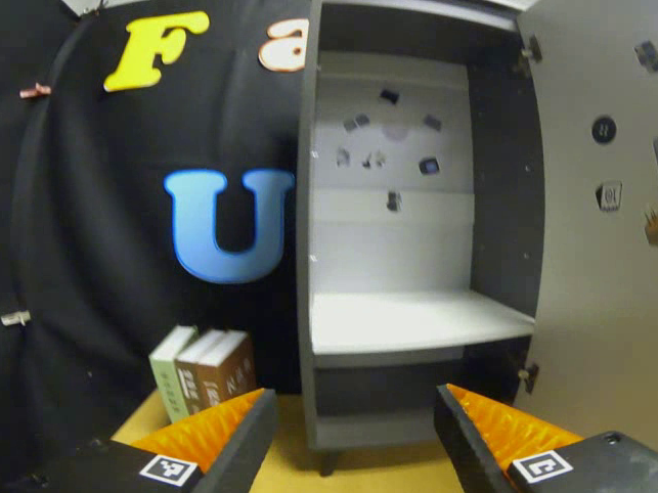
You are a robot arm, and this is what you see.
Query: Give me the depth of the surface at [303, 213].
Options: 11.7 centimeters | 37.3 centimeters | 20.9 centimeters
Result: 37.3 centimeters
Query: What depth does the camera see the surface at [414, 61] at?
Options: 279.6 centimeters | 32.8 centimeters | 136.8 centimeters | 67.0 centimeters
Result: 67.0 centimeters
Query: Figure out whether the surface at [273, 274] or the surface at [557, 196] is nearer the camera.
Options: the surface at [557, 196] | the surface at [273, 274]
Result: the surface at [557, 196]
Query: Who's farther from the camera here, the surface at [476, 15] or the surface at [75, 233]?
Options: the surface at [75, 233] | the surface at [476, 15]
Result: the surface at [75, 233]
Query: Depth estimate for the surface at [159, 80], please.
Options: 116.3 centimeters | 67.9 centimeters
Result: 67.9 centimeters
Query: How far does the surface at [159, 80] sit from the surface at [303, 213]?
Options: 108.7 centimeters | 69.5 centimeters
Result: 69.5 centimeters
